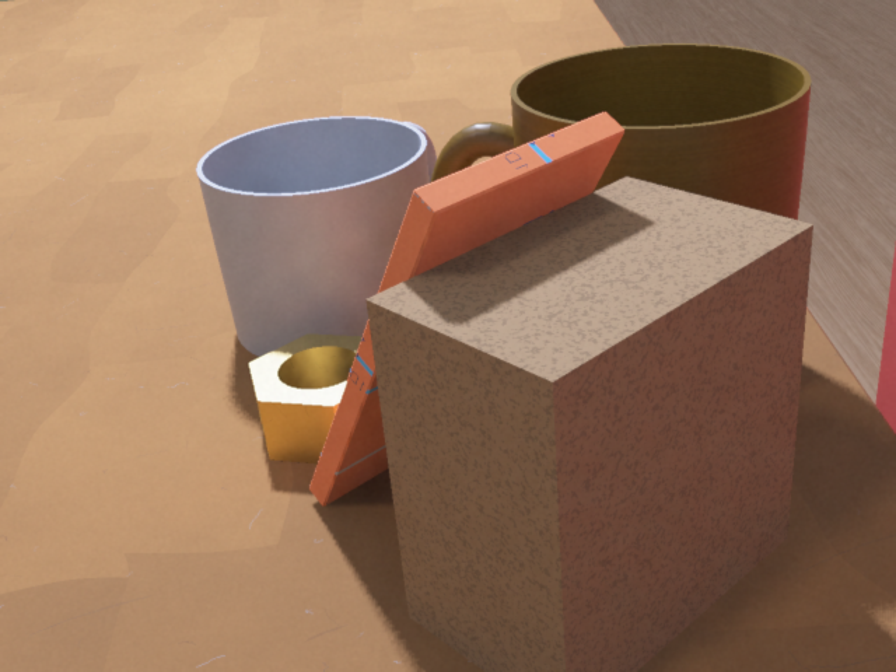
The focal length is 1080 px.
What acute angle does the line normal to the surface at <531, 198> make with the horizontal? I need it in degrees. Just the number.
30

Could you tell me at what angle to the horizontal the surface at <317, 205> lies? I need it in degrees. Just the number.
89

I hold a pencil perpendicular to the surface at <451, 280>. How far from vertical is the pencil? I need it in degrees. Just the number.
0

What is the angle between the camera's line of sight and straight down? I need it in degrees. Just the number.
61

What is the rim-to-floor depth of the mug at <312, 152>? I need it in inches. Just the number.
2.3

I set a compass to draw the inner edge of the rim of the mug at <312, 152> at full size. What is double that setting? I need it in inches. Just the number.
2.9

